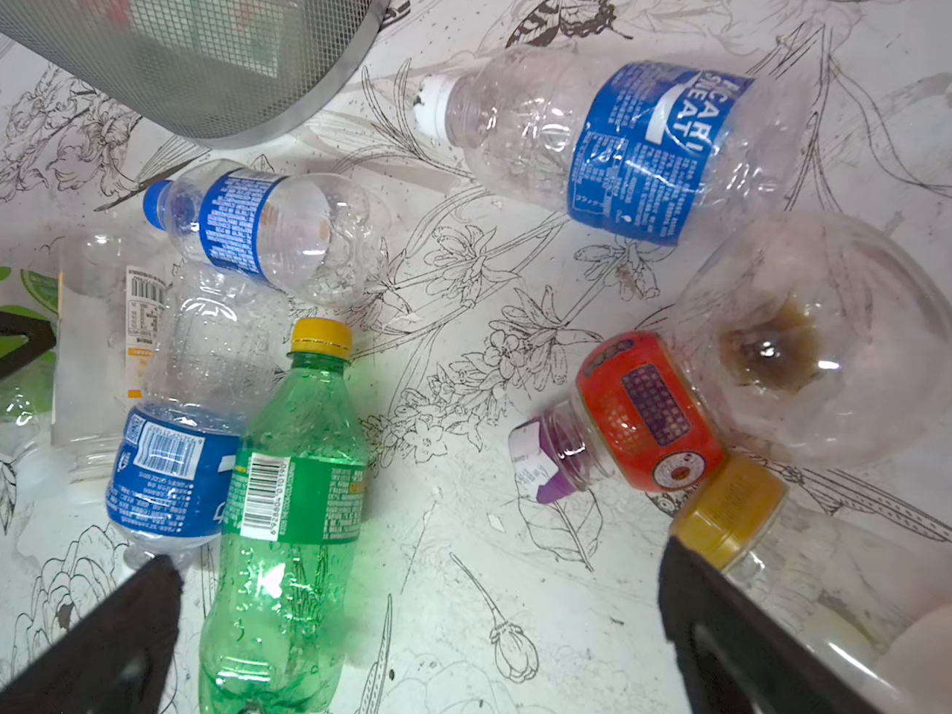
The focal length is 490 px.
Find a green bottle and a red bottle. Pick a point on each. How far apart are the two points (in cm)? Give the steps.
Green bottle: pixel (291, 518), depth ≈ 20.5 cm
Red bottle: pixel (635, 417), depth ≈ 17.1 cm
Offset in the image plane ≈ 13.6 cm
Depth offset = 20.5 - 17.1 = 3.4 cm
Total distance = √(offset in the image plane² + depth offset²) = √(13.6² + 3.4²) = 14.0 cm
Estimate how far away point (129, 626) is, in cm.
8.0
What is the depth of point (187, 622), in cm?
27.6
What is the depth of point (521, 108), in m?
0.205
